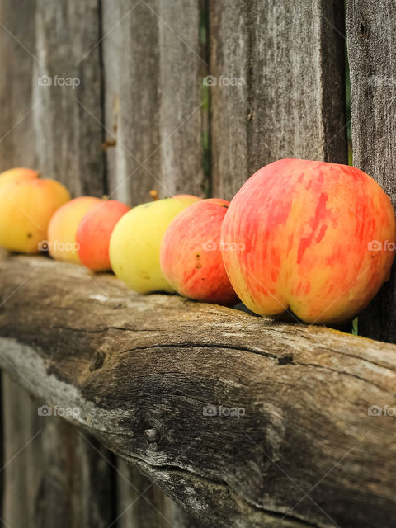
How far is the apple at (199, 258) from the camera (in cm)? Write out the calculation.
Opposite edges: (201, 199), (201, 301)
True span ≈ 5.4 cm
Apparent span = 301 - 199 = 102 px
Focal length ≈ 960 px
Depth = focal length × true span / apparent span = 960 × 5.4 / 102 = 50.8 cm
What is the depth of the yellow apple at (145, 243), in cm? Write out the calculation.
Opposite edges: (152, 201), (152, 292)
True span ≈ 5.2 cm
Apparent span = 292 - 201 = 91 px
Depth = focal length × true span / apparent span = 960 × 5.2 / 91 = 54.9 cm
